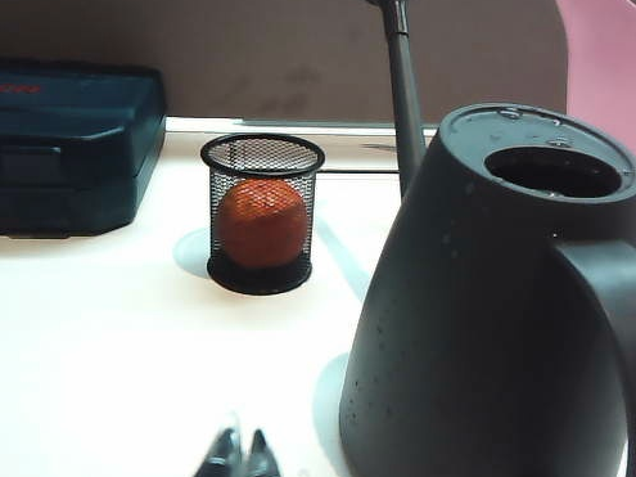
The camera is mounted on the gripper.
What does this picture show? A dark pitcher-like container with a handle, a round orange-red object in a black mesh holder, and a dark case sit on a white surface.
is the surface at 107,242 nearer to camera compared to the orange ball at pixel 258,219 No
For this image, determine the depth of the kettle at pixel 492,320. 221mm
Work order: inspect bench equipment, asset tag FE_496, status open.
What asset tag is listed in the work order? FE_496
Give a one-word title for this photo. Tabletop
the depth at the surface at 618,343? 180mm
What distance is there between the orange ball at pixel 258,219 and the dark tool case at pixel 10,145? 214mm
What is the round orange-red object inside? A black mesh holder
